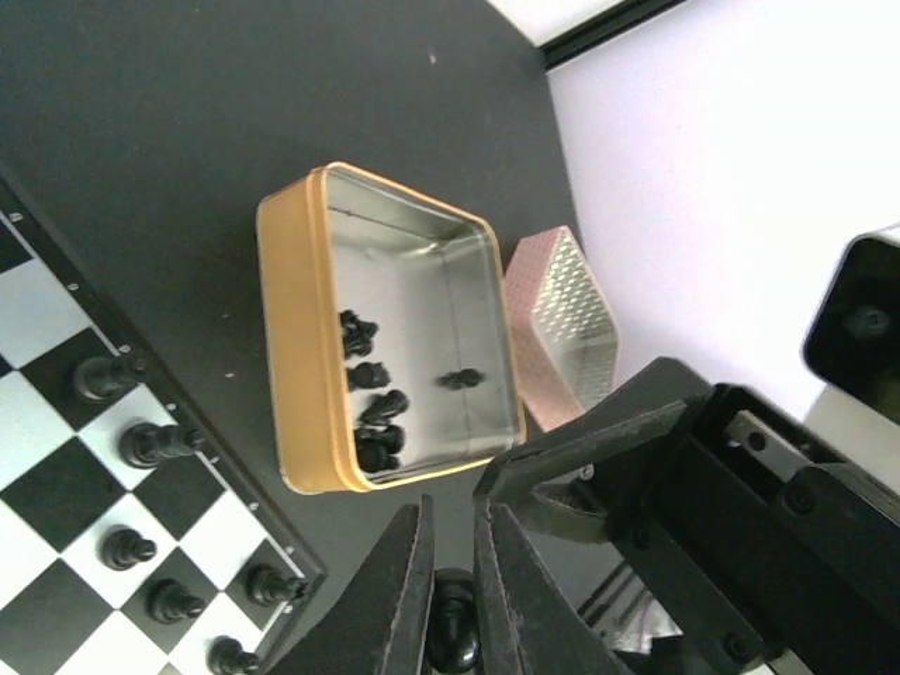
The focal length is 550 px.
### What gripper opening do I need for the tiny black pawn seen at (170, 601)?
1.9 centimetres

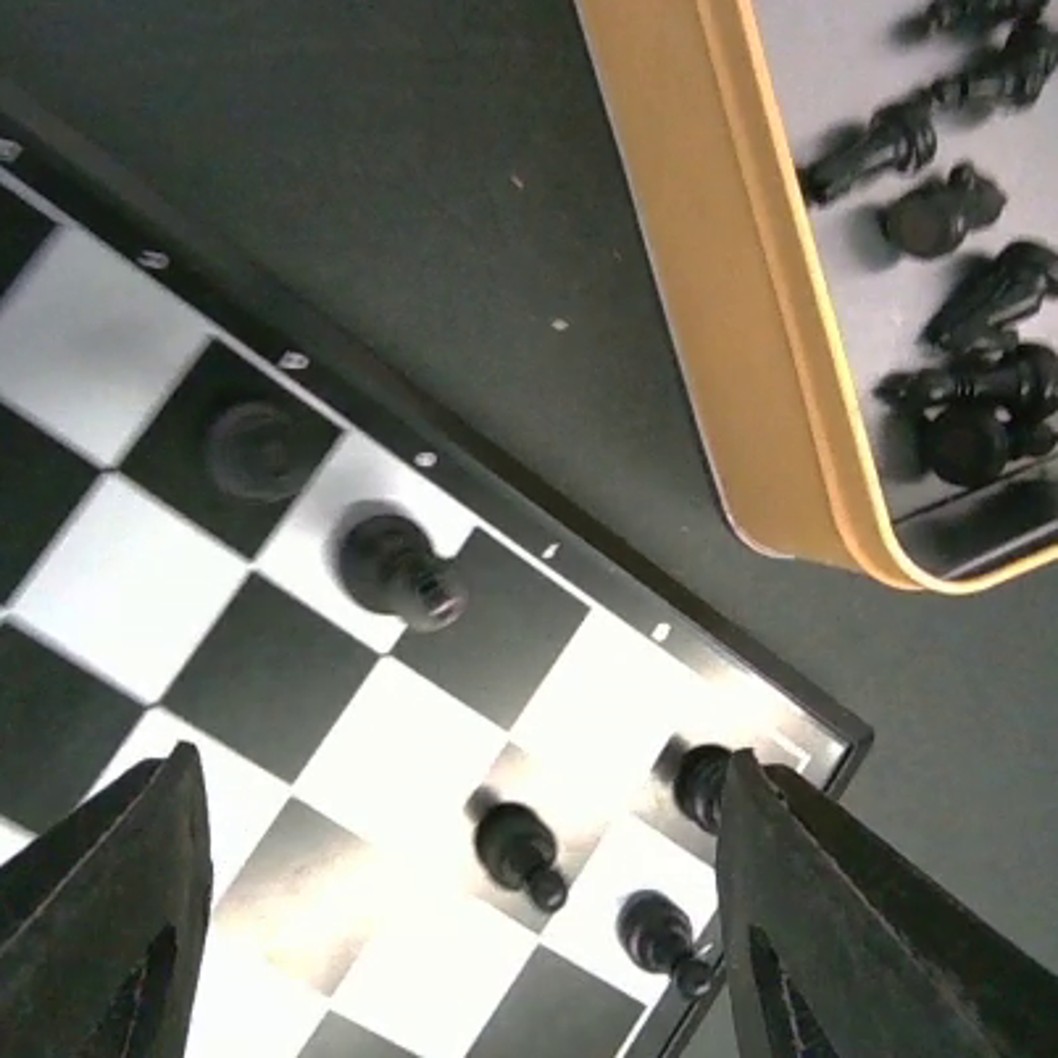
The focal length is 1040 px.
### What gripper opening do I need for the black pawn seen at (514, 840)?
1.4 centimetres

